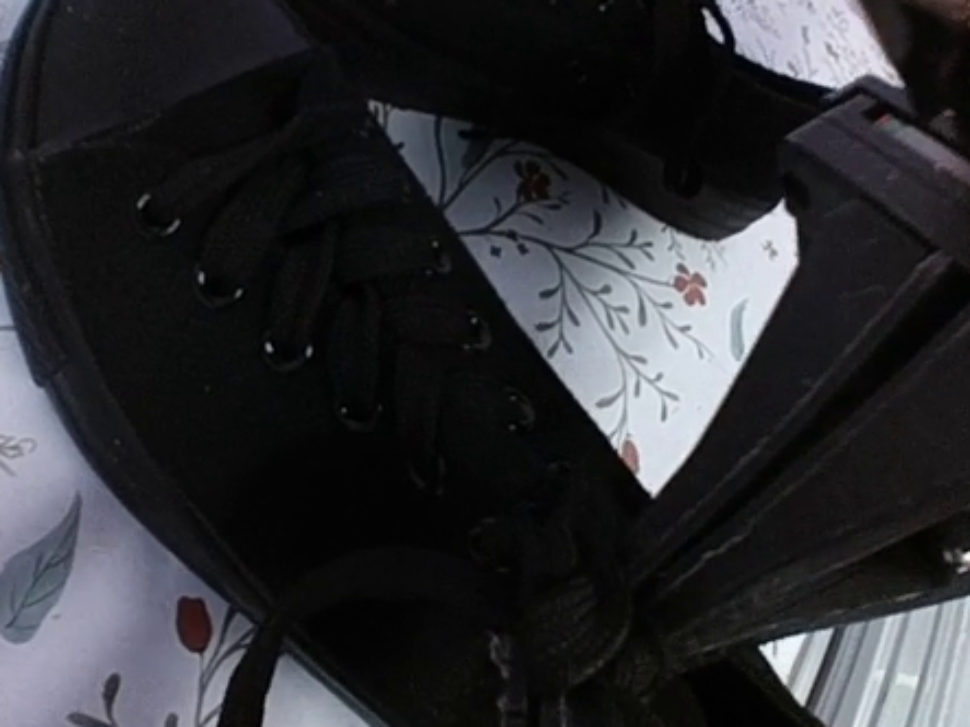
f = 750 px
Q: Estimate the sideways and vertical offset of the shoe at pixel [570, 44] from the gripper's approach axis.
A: right by 10 mm; up by 60 mm
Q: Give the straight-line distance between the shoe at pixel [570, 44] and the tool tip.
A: 162 mm
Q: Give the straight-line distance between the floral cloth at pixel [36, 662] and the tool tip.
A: 94 mm
